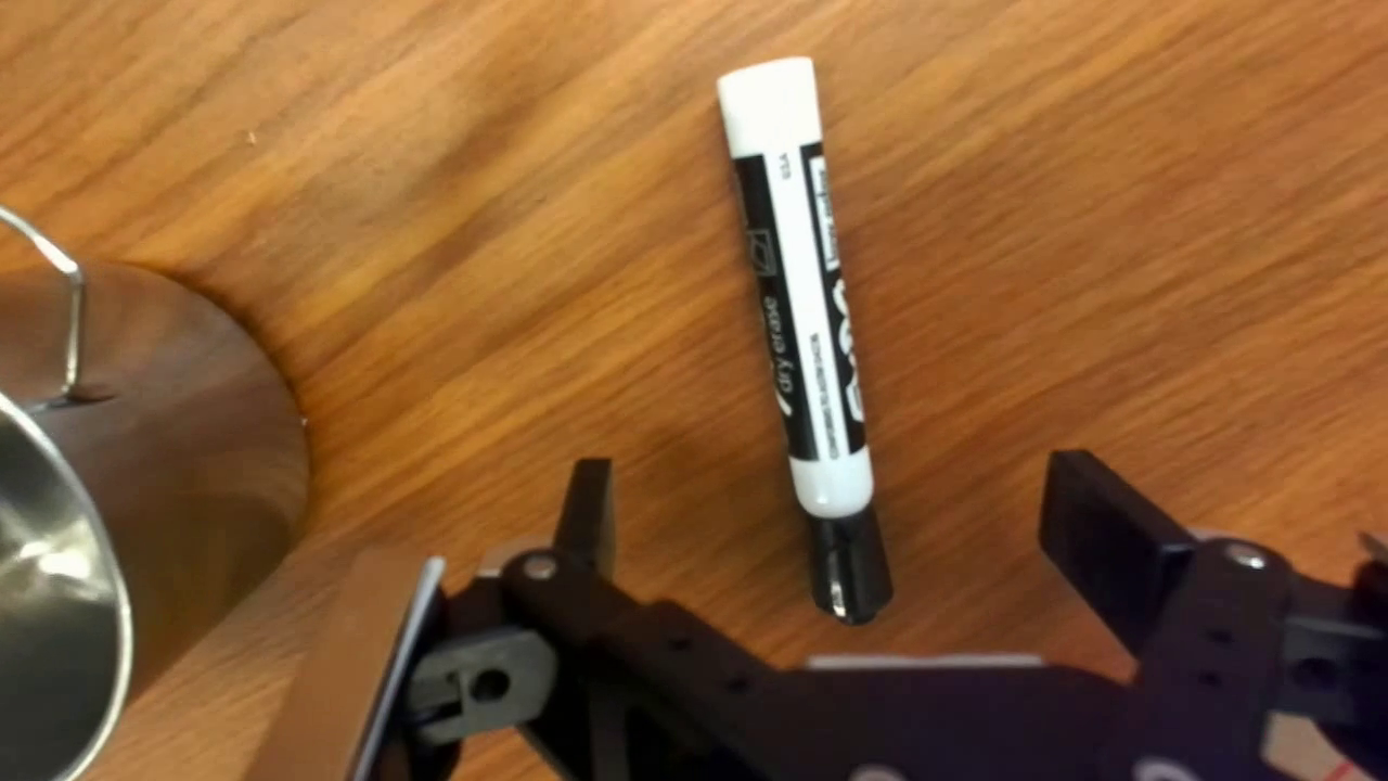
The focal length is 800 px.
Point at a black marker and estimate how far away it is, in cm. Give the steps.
Pixel: (804, 316)
Edge pixels: (763, 63), (847, 622)
Apparent size = √((847 − 763)² + (622 − 63)²) = 565 px
Real size ≈ 12.7 cm
Depth = focal length × real size / apparent size = 800 × 12.7 / 565 = 18.0 cm
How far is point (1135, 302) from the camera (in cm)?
17.5
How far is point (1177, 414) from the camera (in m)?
0.181
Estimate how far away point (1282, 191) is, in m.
0.166
